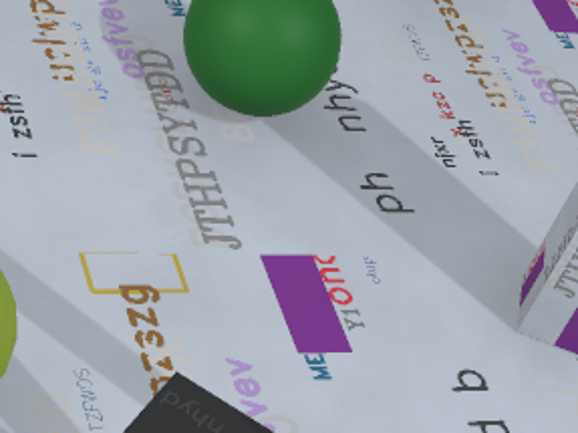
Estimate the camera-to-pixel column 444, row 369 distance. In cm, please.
67.4 centimetres.
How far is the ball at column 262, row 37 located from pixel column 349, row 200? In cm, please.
8.0 centimetres.
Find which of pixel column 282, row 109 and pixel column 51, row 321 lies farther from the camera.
Pixel column 282, row 109.
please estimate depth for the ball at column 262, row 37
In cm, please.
70.2 centimetres.
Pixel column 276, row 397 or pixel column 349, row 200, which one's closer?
Pixel column 276, row 397.
